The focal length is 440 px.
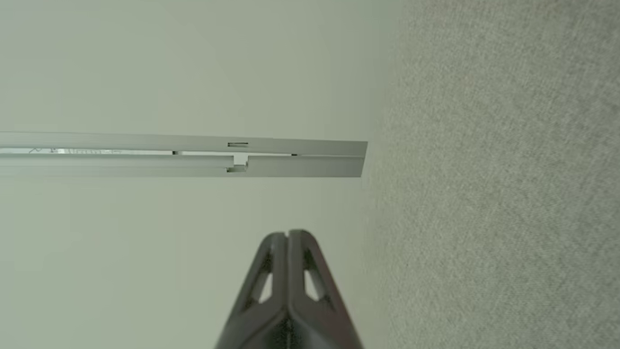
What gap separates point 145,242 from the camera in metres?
0.828

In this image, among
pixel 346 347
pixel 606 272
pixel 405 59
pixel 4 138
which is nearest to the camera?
pixel 346 347

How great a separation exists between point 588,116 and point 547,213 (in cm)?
4.0

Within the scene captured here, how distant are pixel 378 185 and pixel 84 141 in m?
0.566

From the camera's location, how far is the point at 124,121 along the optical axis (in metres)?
0.733

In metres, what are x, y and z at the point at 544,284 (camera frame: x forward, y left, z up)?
(0.182, -0.093, -0.044)

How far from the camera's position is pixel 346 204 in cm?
86.4

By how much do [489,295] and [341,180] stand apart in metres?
0.634

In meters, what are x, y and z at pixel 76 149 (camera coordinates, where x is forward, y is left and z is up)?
(0.732, 0.399, 0.043)

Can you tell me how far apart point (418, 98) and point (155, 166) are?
57.5 centimetres

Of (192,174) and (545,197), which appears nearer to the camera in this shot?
(545,197)

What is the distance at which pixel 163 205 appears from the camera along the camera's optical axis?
0.803m

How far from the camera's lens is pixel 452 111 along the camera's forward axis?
26.2 cm

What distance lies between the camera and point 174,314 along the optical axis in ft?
3.006

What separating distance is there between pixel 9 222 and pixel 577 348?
0.871m

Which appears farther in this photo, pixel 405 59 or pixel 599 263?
pixel 405 59

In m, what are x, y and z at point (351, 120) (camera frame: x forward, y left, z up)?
(0.796, -0.071, 0.092)

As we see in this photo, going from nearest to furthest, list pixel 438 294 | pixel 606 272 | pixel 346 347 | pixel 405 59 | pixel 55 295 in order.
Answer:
pixel 346 347 → pixel 606 272 → pixel 438 294 → pixel 405 59 → pixel 55 295

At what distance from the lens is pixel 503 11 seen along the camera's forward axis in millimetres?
221

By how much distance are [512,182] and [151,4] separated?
0.618m

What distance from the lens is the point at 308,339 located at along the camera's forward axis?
0.240ft

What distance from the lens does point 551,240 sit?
0.180 meters
